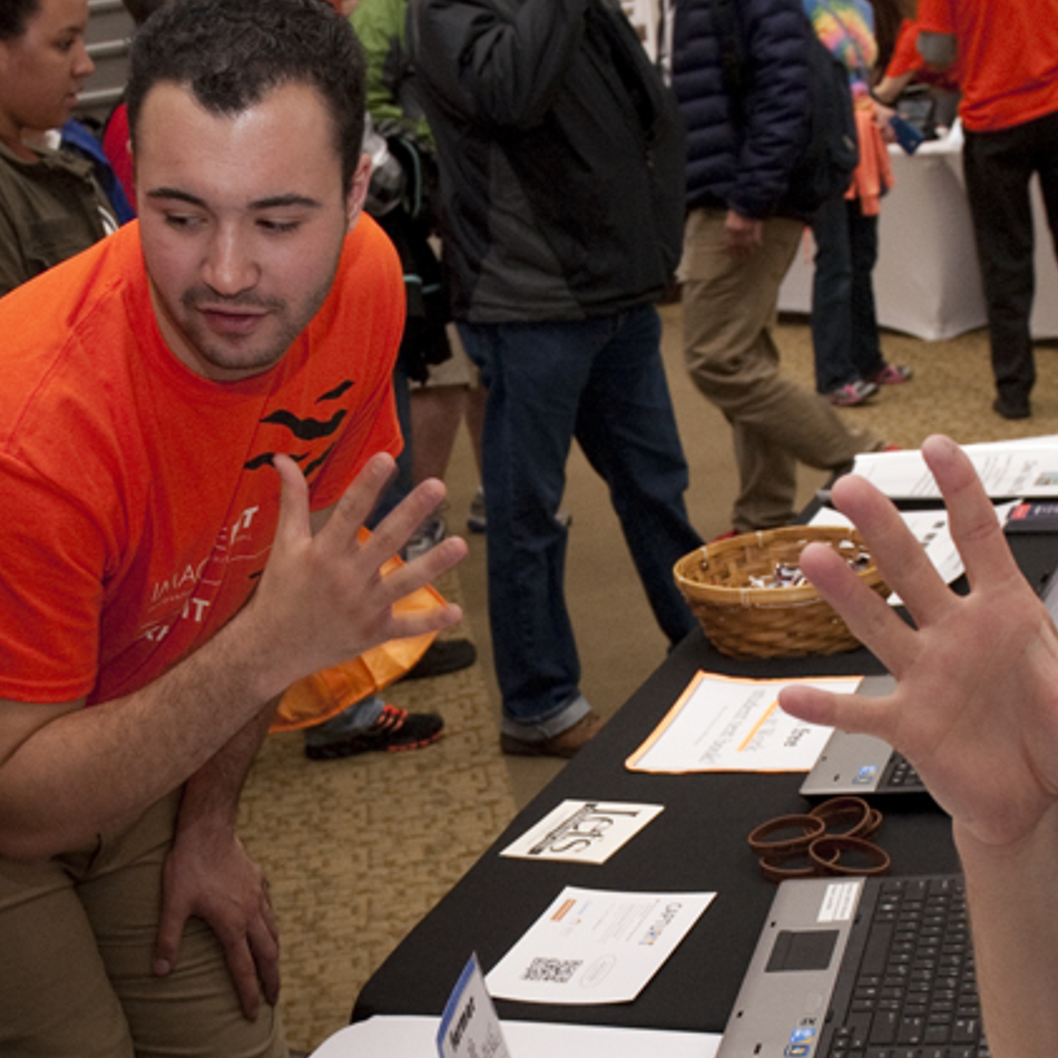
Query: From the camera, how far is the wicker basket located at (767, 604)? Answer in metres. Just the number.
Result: 2.35
